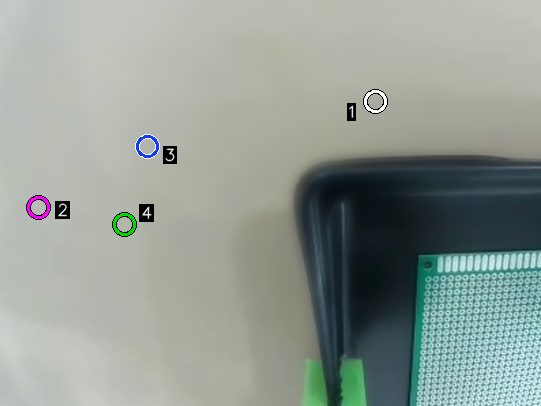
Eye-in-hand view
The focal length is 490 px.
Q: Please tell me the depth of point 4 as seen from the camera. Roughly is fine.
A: 15 cm
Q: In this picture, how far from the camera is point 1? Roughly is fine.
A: 14 cm
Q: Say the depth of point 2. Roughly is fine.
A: 15 cm
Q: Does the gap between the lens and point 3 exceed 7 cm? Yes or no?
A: yes
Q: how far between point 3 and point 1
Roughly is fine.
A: 7 cm
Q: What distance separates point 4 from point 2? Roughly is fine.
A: 3 cm
